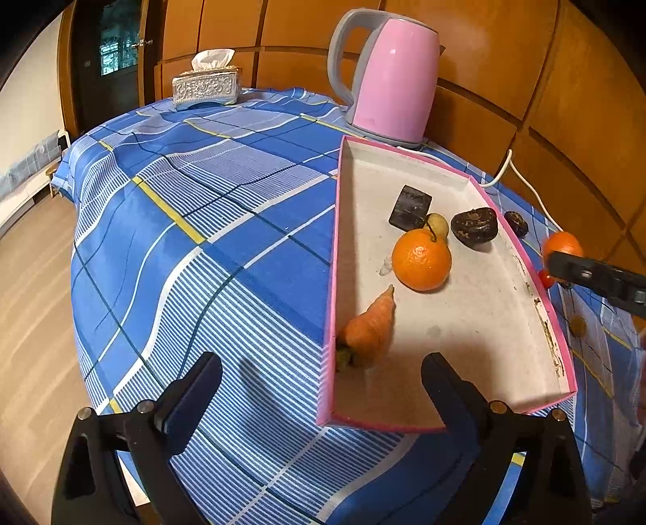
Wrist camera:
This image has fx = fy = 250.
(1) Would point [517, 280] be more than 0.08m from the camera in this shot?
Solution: yes
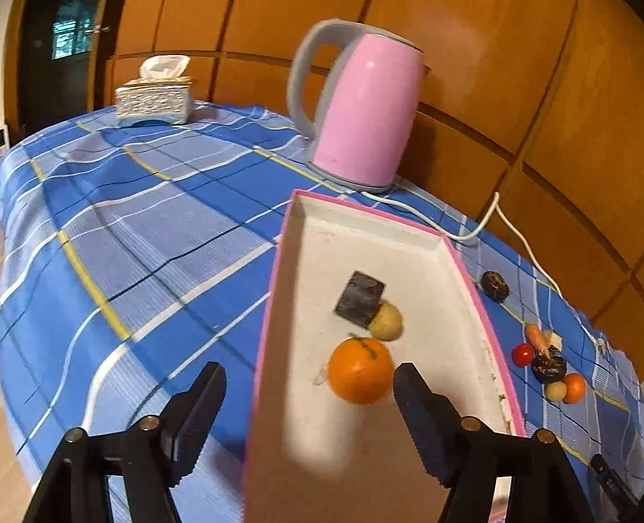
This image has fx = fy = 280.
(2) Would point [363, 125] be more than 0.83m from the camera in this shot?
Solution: no
